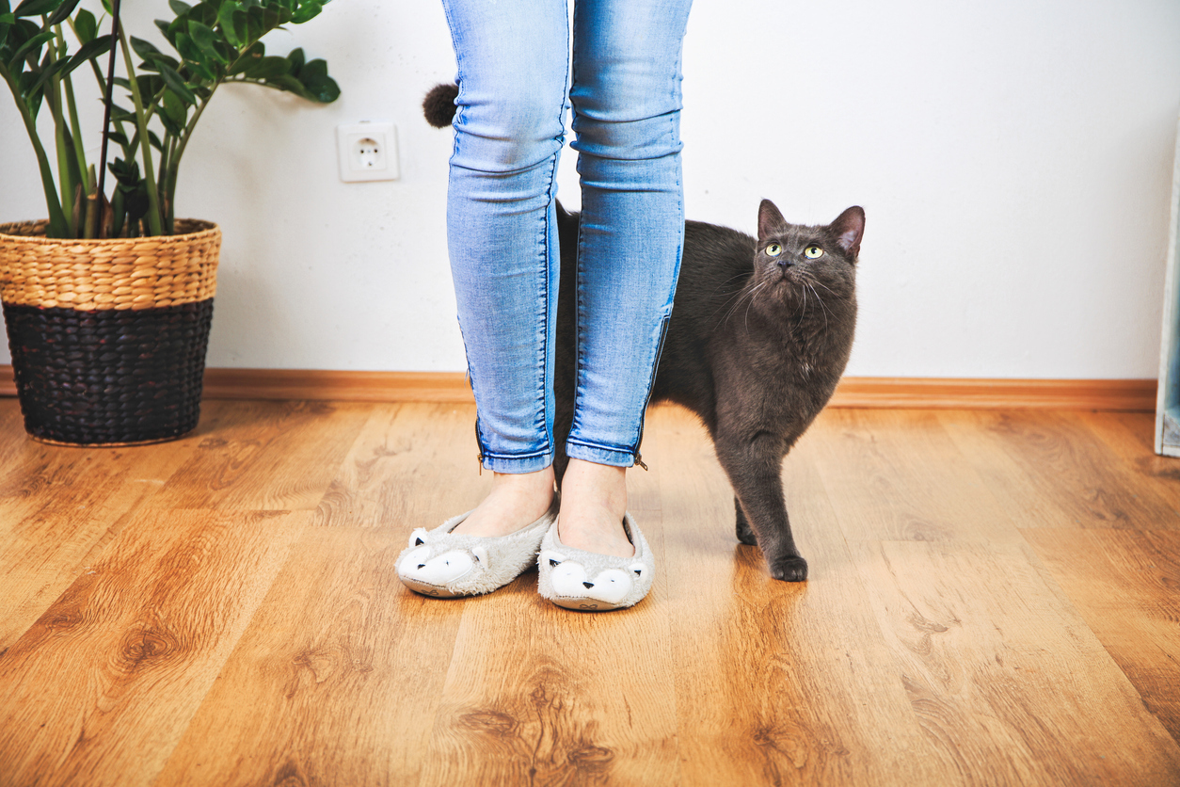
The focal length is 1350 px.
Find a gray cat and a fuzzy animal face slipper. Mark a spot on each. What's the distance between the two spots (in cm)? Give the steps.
Gray cat: pixel (738, 347), depth ≈ 145.4 cm
Fuzzy animal face slipper: pixel (469, 557), depth ≈ 134.2 cm
Offset across the image ≈ 35.2 cm
Depth offset = 145.4 - 134.2 = 11.2 cm
Total distance = √(offset across the image² + depth offset²) = √(35.2² + 11.2²) = 36.9 cm
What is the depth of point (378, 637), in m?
1.28
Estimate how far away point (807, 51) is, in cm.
190.1
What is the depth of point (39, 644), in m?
1.26
